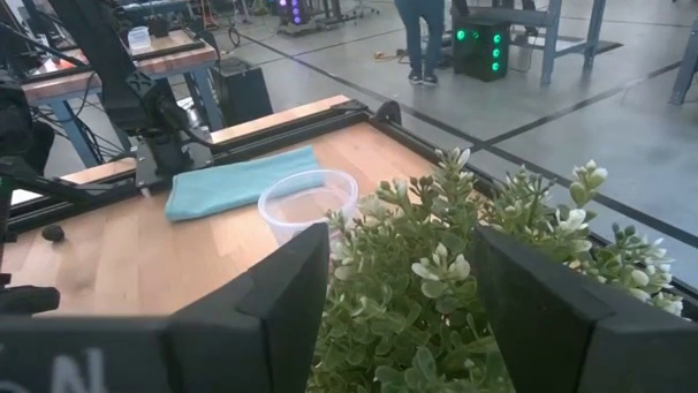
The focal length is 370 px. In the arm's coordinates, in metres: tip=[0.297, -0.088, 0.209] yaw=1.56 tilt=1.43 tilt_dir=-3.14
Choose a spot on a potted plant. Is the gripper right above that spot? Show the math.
Potted plant: pixel (406, 339)
Spot straight below the gripper: (413, 322)
Error right in the picture: about -0.003 m
Error up in the picture: about -0.002 m
Picture right, in the arm's axes = (cos(yaw), sin(yaw)) = (cos(1.56), sin(1.56)) = (0.011, 1.000)
Picture up, in the arm's axes = (-sin(yaw), cos(yaw)) = (-1.000, 0.011)
Move = error right * picture right + error up * picture up = -0.003 * (0.011, 1.000) + (-0.002) * (-1.000, 0.011) = (0.002, -0.003) m
New position = tip + move = (0.297, -0.088) + (0.002, -0.003) = (0.299, -0.091) m
Length of the move = sqrt(0.002^2 + (-0.003)^2) = 0.004 m
Lined up (within 0.02 m)? 0.004 < 0.02, so yes
